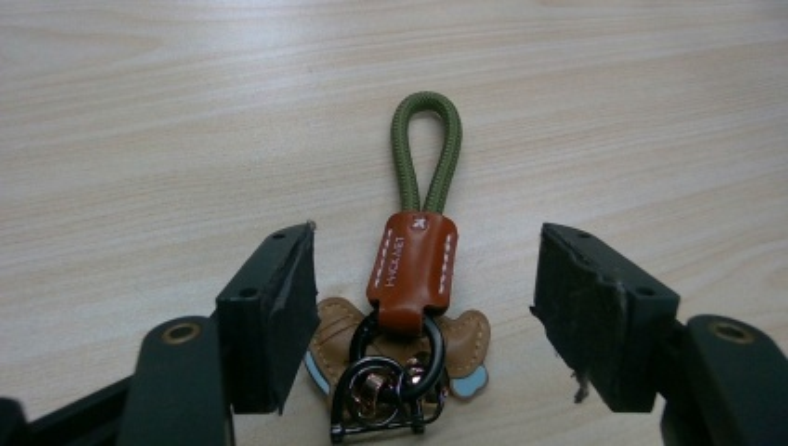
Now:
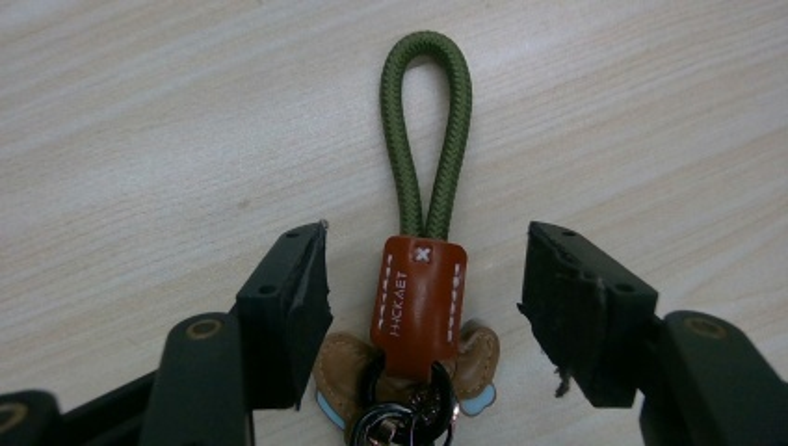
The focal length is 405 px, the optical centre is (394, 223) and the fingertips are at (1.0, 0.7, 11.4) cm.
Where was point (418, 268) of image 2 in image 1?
[414, 232]
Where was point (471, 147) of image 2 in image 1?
[462, 170]
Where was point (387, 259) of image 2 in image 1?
[387, 233]
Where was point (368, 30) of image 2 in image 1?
[387, 93]
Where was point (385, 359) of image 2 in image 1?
[379, 310]
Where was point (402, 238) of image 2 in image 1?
[402, 213]
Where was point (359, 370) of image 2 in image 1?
[351, 332]
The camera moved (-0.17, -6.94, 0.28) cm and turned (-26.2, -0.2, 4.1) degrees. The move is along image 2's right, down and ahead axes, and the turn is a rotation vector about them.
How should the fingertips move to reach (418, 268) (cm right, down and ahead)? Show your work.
Same point in image 1: (414, 232)
Lens distortion: small
Corrected for the turn = (414, 232) rotated by (26.2, 0.2, -4.1) degrees = (411, 33)
Shift in y = 33 - 268 = -235 px
Pixels from centre = 33 - 223 = -190 px
Depth = (focal length * move down - pixels from centre * move ahead) / shift = (405 * (-6.94) - (-190) * 0.28) / (-235) = (-2810.7 - (-53.2)) / (-235) = -2757.5 / (-235) = 11.7 cm
Right of the camera = (x - centre x) * depth / focal length = (418 - 394) * 11.7 / 405 = 0.7 cm
Down from the camera = (y - centre y) * depth / focal length = (268 - 223) * 11.7 / 405 = 1.3 cm
Offset = (right, down, depth) - fingertips = (0.7, 1.3, 11.7) - (1.0, 0.7, 11.4) = (-0.3, 0.6, 0.3) cm
Would closing now pinch that exact spot? yes
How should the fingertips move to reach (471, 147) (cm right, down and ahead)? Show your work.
Same point in image 1: (462, 170)
Lens distortion: small
Corrected for the turn = (462, 170) rotated by (26.2, 0.2, -4.1) degrees = (465, -53)
Shift in y = -53 - 147 = -200 px
Pixels from centre = -53 - 223 = -276 px
Depth = (focal length * move down - pixels from centre * move ahead) / shift = (405 * (-6.94) - (-276) * 0.28) / (-200) = (-2810.7 - (-77.28)) / (-200) = -2733.42 / (-200) = 13.7 cm
Right of the camera = (x - centre x) * depth / focal length = (471 - 394) * 13.7 / 405 = 2.6 cm
Down from the camera = (y - centre y) * depth / focal length = (147 - 223) * 13.7 / 405 = -2.6 cm
Offset = (right, down, depth) - fingertips = (2.6, -2.6, 13.7) - (1.0, 0.7, 11.4) = (1.6, -3.3, 2.3) cm
Would closing now pinch that exact spot? no
